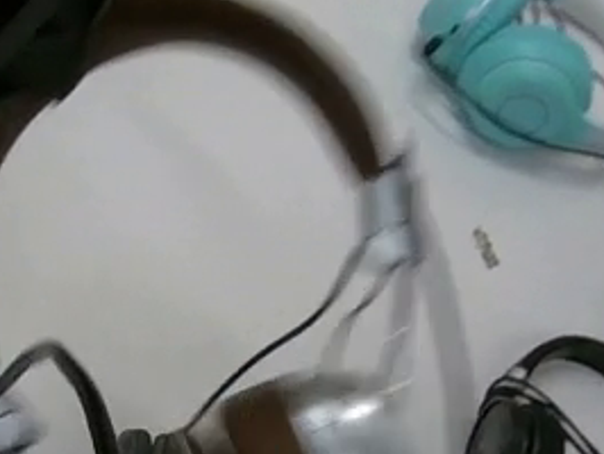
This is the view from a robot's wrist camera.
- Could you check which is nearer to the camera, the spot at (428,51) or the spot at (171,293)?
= spot at (171,293)
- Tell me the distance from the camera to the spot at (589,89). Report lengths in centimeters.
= 64.1
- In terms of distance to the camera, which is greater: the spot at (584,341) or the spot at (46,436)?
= spot at (584,341)
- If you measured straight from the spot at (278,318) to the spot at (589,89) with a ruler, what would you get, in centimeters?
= 27.4
